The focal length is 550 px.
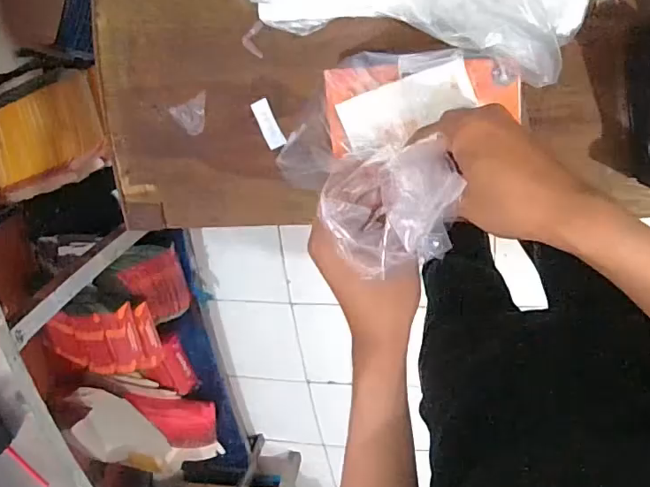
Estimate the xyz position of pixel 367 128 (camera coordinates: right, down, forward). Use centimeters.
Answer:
(3.2, -9.1, 43.0)

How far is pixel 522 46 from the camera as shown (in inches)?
15.91

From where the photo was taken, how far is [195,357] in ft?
5.407

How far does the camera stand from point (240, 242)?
1.956 m

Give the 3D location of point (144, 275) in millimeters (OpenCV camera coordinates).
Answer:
(-505, 88, 1449)

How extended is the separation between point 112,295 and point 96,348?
17.1cm

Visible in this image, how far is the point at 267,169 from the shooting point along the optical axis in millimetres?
612

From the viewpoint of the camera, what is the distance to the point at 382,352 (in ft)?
1.312

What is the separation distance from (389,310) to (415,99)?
0.529ft

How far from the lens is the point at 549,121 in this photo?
0.498 m

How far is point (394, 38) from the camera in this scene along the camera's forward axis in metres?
0.516

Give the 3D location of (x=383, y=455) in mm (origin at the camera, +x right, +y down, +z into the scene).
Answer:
(37, 162, 397)

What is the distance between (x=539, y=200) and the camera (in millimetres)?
308

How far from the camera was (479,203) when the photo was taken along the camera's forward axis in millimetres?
337

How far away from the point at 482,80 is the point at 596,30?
151 mm
